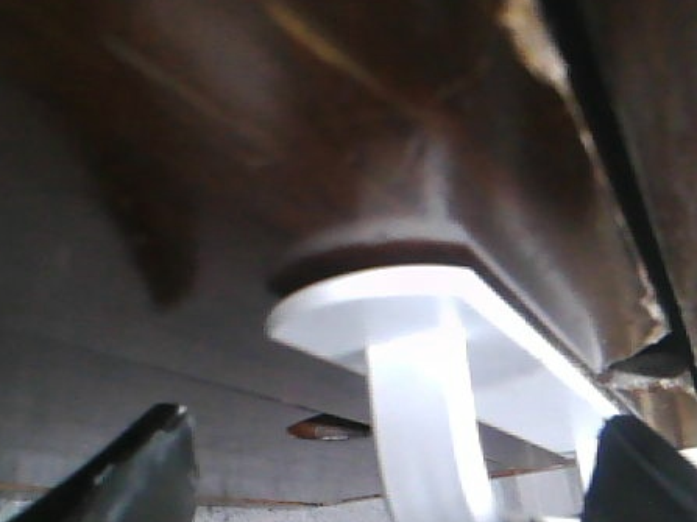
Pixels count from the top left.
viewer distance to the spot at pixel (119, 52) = 59 mm
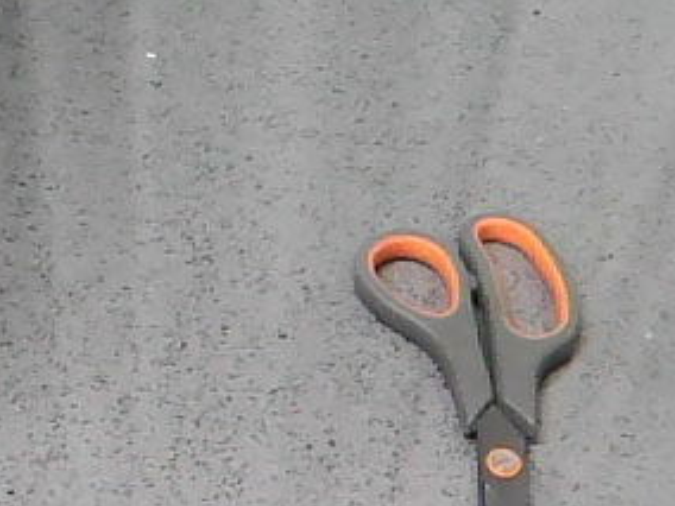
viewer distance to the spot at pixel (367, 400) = 376 mm
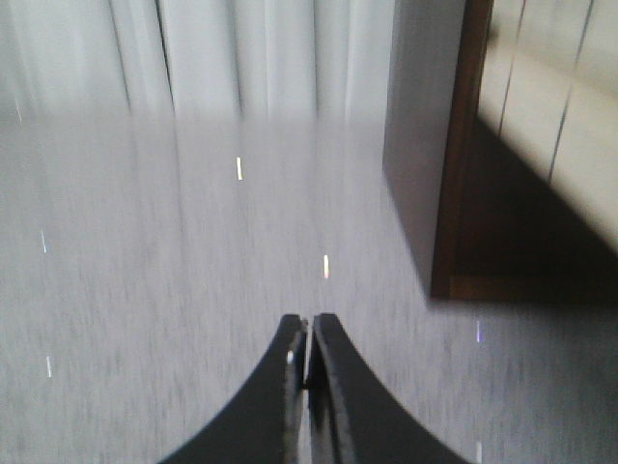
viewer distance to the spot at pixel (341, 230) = 387 mm
